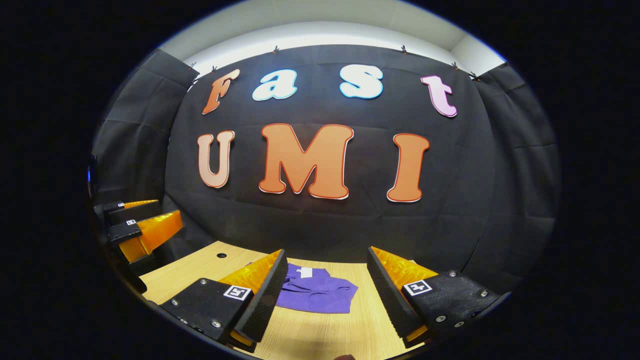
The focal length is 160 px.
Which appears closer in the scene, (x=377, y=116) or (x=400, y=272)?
(x=400, y=272)

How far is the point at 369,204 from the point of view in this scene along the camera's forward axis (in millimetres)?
657

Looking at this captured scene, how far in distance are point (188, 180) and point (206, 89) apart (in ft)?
2.19

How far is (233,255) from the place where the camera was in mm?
660

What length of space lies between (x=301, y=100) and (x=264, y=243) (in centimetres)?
81.0

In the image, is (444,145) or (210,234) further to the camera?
(210,234)

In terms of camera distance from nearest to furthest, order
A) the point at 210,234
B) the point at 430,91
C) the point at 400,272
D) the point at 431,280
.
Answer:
the point at 431,280, the point at 400,272, the point at 430,91, the point at 210,234

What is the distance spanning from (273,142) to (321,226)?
18.61 inches

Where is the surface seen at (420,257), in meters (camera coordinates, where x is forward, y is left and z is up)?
(0.663, -0.538, -0.448)

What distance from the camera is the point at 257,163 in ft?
2.27

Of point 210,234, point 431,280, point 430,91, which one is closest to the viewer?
point 431,280

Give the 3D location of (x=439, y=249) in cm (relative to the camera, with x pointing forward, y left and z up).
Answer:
(64.4, -65.7, -41.4)

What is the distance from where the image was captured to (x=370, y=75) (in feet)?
1.94

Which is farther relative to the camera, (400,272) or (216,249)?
(216,249)

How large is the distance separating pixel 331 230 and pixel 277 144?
0.49 m

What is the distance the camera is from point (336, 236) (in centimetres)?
69.5

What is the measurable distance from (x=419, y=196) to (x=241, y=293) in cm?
74.6

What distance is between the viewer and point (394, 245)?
67.2 cm

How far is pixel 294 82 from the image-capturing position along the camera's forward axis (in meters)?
0.64

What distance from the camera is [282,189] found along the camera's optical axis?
68.7 centimetres

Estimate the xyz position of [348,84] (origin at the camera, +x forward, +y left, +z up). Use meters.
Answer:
(0.608, -0.129, 0.529)

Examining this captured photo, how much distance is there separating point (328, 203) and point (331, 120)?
1.312 feet

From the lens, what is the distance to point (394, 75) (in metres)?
0.57
